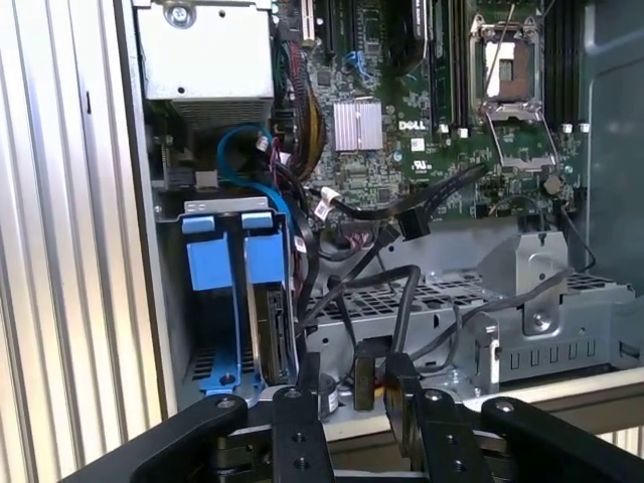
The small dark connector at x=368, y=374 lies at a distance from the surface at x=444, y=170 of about 27 cm.
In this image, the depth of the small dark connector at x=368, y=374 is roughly 16 cm.
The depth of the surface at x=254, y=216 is 21 cm.
